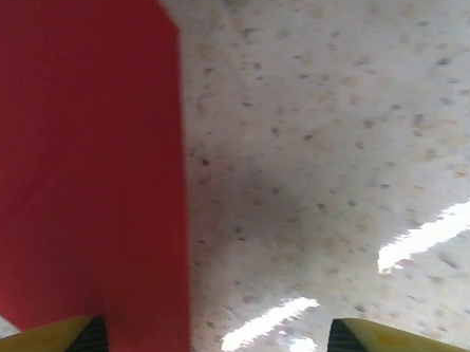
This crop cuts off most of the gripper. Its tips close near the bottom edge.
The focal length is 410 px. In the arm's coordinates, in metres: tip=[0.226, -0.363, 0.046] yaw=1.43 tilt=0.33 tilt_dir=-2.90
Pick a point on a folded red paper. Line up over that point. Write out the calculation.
Folded red paper: pixel (53, 145)
Spot straight below the gripper: (231, 280)
Error right in the picture: about -0.055 m
Error up in the picture: about 0.041 m
Picture right, in the arm's axes = (cos(yaw), sin(yaw)) = (cos(1.43), sin(1.43)) = (0.140, 0.990)
Picture up, in the arm's axes = (-sin(yaw), cos(yaw)) = (-0.990, 0.140)
Move = error right * picture right + error up * picture up = -0.055 * (0.140, 0.990) + 0.041 * (-0.990, 0.140) = (-0.048, -0.049) m
Target = tip + move = (0.226, -0.363) + (-0.048, -0.049) = (0.178, -0.412) m
Distance to move = sqrt((-0.048)^2 + (-0.049)^2) = 0.069 m
Already lined up (within 0.02 m)? 0.069 >= 0.02, so no
